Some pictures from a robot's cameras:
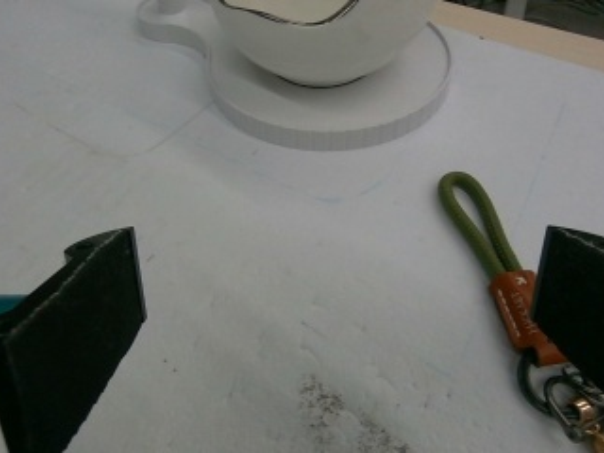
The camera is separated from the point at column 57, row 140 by 26 cm.
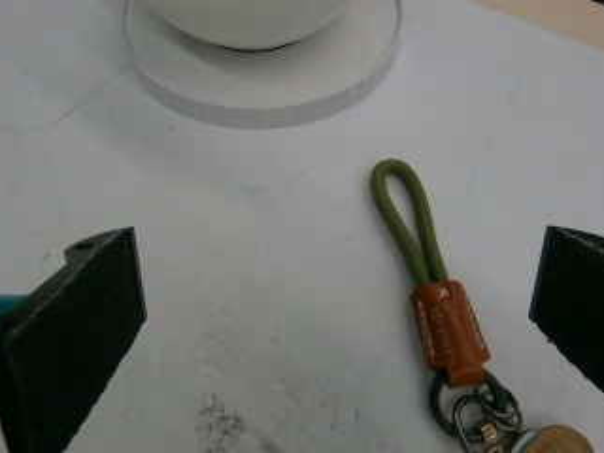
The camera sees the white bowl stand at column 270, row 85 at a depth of 21 cm.
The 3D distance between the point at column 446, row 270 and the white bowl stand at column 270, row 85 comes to 13 cm.
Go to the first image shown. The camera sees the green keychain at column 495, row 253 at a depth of 20 cm.
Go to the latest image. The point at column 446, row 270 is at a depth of 18 cm.
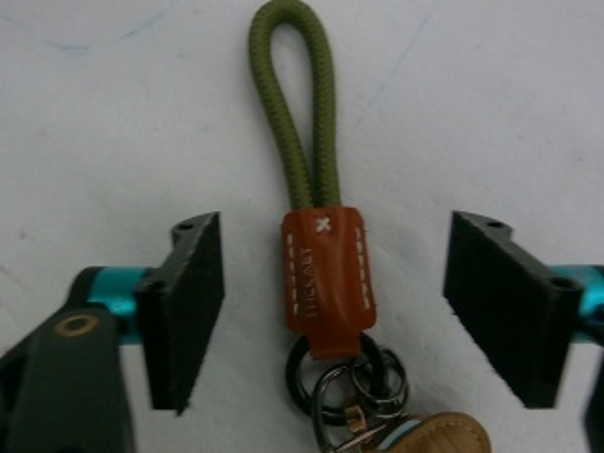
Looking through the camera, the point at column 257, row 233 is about 12 cm away.
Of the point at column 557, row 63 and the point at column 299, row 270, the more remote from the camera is the point at column 557, row 63.
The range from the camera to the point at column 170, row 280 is 7 cm.
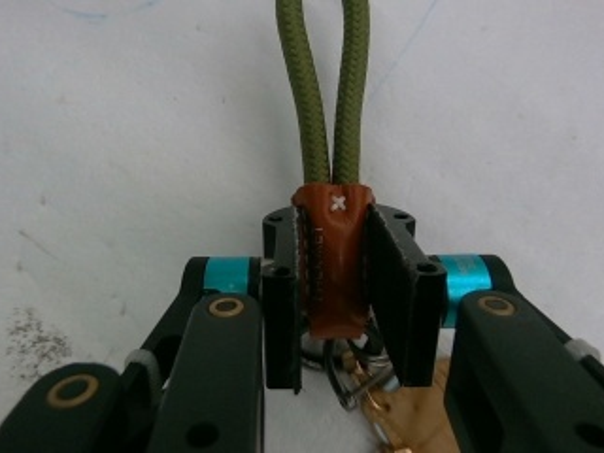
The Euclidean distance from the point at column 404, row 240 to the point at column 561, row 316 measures 8 cm.
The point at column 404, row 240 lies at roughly 8 cm from the camera.
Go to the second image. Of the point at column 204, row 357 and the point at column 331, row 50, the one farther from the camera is the point at column 331, row 50.
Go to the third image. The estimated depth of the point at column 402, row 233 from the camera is 12 cm.
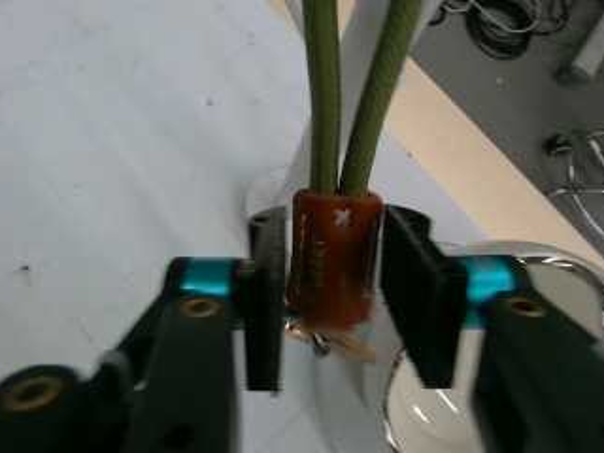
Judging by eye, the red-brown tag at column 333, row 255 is 9 cm from the camera.
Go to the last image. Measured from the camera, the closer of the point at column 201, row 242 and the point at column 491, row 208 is the point at column 201, row 242.
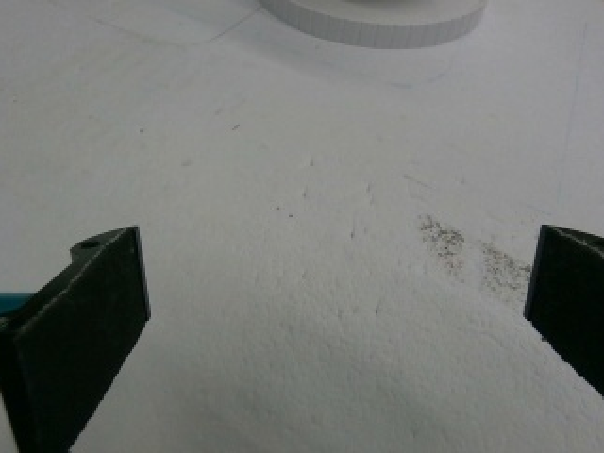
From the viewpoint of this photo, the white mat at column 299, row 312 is 14 cm away.
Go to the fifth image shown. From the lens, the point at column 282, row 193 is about 25 cm away.
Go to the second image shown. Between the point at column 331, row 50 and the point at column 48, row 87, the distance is 16 cm.
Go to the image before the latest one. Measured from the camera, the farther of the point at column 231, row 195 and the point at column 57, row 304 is the point at column 231, row 195.
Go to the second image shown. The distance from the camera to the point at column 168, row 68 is 22 cm.
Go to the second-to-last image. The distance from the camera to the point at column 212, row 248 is 25 cm.
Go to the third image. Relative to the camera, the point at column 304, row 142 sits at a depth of 13 cm.
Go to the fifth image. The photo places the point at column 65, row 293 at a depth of 23 cm.
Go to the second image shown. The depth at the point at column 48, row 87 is 23 cm.
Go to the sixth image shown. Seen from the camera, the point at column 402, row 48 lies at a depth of 25 cm.
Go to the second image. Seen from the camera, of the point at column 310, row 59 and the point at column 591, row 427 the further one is the point at column 310, row 59.
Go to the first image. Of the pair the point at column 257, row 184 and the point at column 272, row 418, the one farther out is the point at column 257, row 184.
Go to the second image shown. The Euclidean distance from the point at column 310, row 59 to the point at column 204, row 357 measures 16 cm.
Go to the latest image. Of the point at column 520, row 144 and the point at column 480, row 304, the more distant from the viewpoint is the point at column 520, row 144.
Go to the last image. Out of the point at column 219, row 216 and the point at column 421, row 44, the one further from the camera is the point at column 421, row 44.
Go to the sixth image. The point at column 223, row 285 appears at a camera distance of 15 cm.
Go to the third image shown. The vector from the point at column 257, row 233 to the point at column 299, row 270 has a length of 2 cm.
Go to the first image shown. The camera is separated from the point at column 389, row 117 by 24 cm.
